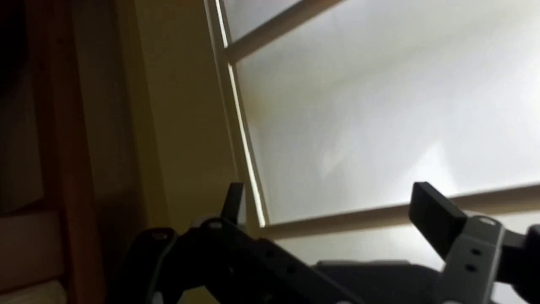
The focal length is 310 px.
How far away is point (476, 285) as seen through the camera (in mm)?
76

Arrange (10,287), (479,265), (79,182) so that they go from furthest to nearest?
(79,182) > (10,287) > (479,265)

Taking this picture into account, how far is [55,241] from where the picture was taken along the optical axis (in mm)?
434

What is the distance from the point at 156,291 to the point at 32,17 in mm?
595

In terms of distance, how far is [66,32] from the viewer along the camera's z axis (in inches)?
19.58

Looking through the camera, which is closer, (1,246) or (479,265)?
(479,265)

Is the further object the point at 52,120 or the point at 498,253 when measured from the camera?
the point at 52,120

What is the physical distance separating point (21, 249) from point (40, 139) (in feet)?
0.560

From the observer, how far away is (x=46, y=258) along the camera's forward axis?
42.0 centimetres

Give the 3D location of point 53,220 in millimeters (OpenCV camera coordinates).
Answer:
(-307, 94, 437)

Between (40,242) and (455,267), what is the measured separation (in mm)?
501

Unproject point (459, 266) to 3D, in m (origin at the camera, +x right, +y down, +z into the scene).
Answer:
(0.051, 0.031, 0.085)

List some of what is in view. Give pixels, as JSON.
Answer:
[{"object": "blinds", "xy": [358, 105]}]

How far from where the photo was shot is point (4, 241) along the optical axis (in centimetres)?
38.7

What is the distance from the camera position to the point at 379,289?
0.281ft

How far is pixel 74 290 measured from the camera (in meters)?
0.429

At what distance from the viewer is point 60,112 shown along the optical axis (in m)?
0.473

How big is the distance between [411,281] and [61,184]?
508 millimetres
